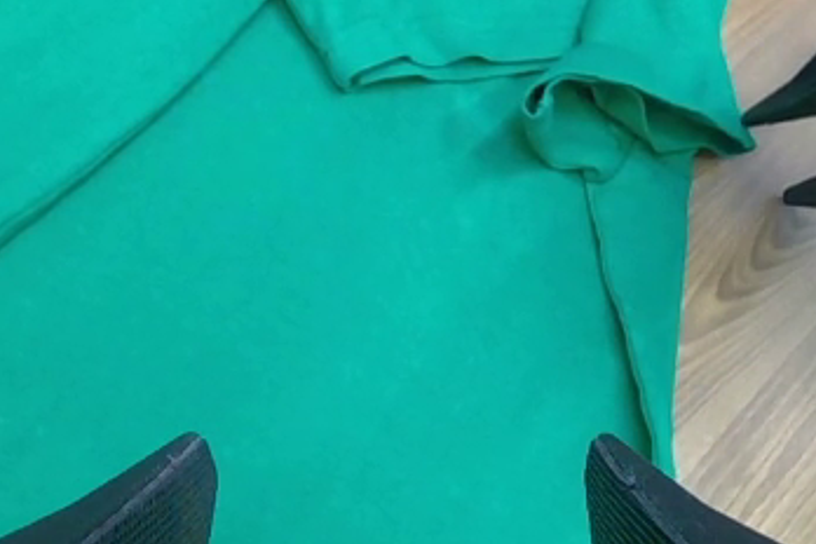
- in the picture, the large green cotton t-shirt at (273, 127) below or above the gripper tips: above
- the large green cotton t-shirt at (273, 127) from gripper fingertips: 24.2 cm
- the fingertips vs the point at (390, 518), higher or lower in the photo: higher
